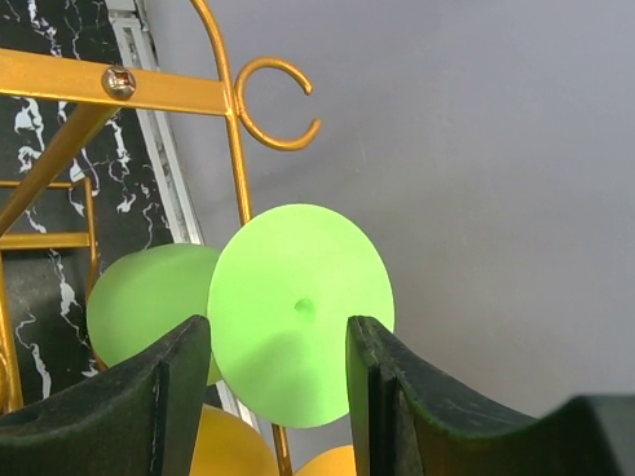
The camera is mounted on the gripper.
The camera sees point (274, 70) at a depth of 41 cm.
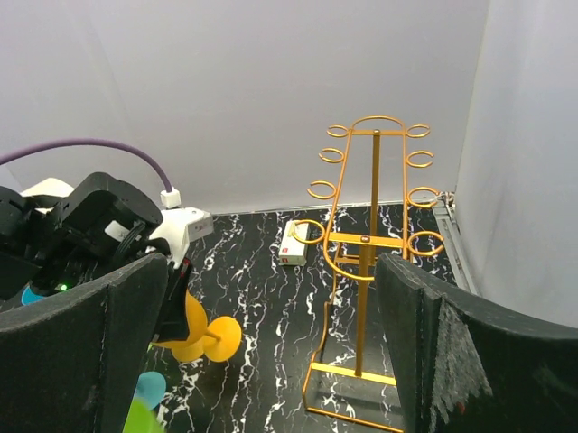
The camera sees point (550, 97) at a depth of 41 cm.
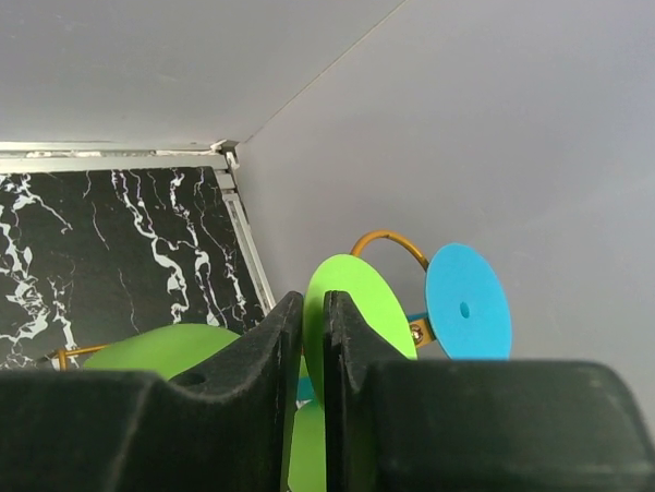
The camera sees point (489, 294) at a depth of 25 cm.
